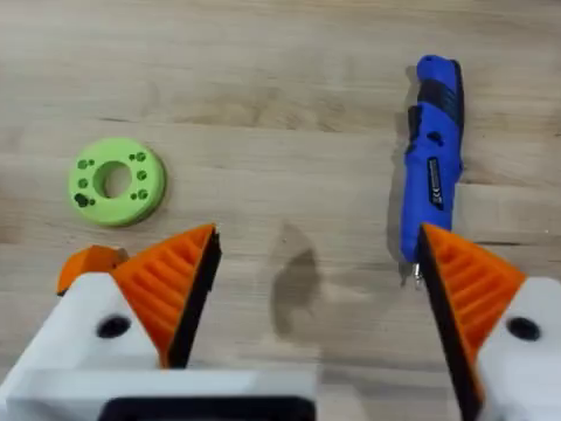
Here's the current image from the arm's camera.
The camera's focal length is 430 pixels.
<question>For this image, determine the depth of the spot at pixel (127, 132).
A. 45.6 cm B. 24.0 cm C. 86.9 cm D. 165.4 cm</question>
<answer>A. 45.6 cm</answer>
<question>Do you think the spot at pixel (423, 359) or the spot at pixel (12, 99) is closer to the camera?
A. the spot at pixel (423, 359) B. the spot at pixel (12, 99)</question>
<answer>A. the spot at pixel (423, 359)</answer>
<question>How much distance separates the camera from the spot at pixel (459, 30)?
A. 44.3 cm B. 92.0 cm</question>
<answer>A. 44.3 cm</answer>
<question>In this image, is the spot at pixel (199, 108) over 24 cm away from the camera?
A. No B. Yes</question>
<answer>B. Yes</answer>
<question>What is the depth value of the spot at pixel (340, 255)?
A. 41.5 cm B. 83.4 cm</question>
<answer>A. 41.5 cm</answer>
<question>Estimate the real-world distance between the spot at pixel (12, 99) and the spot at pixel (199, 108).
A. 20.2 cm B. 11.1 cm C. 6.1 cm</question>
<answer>A. 20.2 cm</answer>
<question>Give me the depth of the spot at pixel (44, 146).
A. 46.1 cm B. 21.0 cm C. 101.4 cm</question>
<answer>A. 46.1 cm</answer>
